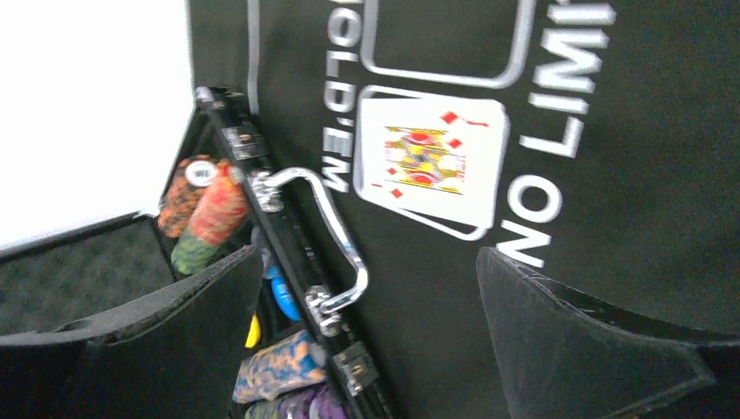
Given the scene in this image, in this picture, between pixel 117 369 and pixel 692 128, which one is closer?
pixel 117 369

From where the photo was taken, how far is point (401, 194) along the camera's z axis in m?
0.23

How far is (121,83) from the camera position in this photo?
0.41 metres

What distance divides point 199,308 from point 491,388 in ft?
0.58

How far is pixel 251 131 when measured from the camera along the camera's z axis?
0.29 meters

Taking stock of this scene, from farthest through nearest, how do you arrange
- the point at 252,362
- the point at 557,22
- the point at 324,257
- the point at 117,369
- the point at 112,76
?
the point at 112,76 → the point at 252,362 → the point at 324,257 → the point at 557,22 → the point at 117,369

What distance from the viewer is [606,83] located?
145 millimetres

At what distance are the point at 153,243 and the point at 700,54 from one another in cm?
48.6

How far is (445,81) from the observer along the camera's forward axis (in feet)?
0.63

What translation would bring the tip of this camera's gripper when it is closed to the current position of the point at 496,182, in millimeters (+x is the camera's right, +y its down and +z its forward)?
(63, -31, 34)

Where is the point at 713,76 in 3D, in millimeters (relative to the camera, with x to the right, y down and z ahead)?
(114, -45, 124)

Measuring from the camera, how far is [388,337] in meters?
0.26

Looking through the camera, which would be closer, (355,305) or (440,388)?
(440,388)

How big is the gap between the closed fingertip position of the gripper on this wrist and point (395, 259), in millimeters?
93

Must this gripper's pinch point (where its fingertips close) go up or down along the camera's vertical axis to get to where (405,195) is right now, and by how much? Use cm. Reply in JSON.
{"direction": "up", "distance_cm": 2.6}

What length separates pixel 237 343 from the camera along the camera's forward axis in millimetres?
121

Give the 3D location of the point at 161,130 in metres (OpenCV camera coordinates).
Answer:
(-0.257, -0.097, 0.452)

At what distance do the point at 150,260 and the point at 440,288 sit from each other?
357 millimetres

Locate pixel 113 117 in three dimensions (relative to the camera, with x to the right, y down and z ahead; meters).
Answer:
(-0.287, -0.103, 0.412)

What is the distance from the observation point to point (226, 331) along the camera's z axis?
113mm

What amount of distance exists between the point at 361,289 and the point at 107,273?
0.32 meters

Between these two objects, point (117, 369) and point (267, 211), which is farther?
point (267, 211)

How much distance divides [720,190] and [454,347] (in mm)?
148

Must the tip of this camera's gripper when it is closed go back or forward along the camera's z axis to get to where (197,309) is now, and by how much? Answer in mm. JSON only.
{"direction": "back", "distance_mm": 55}

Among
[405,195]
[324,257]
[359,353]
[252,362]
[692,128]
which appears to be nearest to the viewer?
[692,128]

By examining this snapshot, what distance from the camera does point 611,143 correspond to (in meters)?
0.15

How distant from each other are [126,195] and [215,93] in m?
0.24
